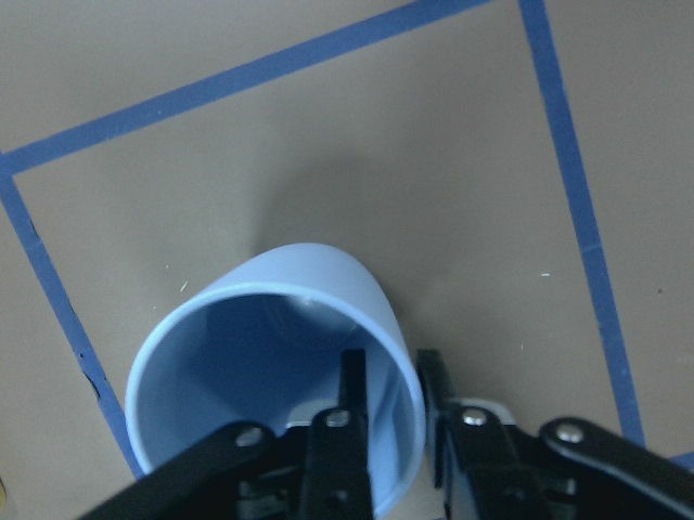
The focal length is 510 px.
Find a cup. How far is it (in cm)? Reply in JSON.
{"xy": [271, 358], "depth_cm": 21.9}
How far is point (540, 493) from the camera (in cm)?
8.1
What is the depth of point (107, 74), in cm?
21.2
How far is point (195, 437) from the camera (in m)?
0.16
